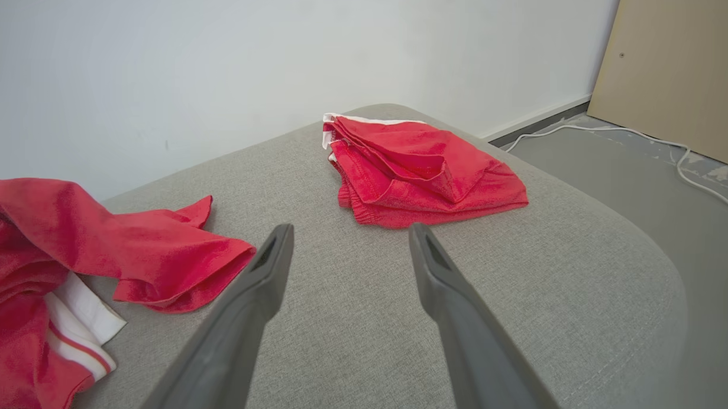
Distance from the surface at (310,321) to the surface at (191,97)?
Answer:
The distance is about 49.9 cm.
What distance is the surface at (191,97) from the camera at?
Answer:
51.5 cm, roughly.
how far away is the surface at (485,213) from the surface at (212,345)
Answer:
24.6 cm or so.
Estimate the true distance between the surface at (40,168) and the surface at (614,367).
Answer:
About 79.0 cm.
How far away does the surface at (485,213) sit from the point where this was shot?
Answer:
About 26.1 cm from the camera.
I'm checking: the surface at (310,321) further than 30 cm from the camera?
Answer:
No
For the surface at (40,168) and the surface at (212,345), whose distance to the camera is larger?
Answer:
Looks like the surface at (40,168).
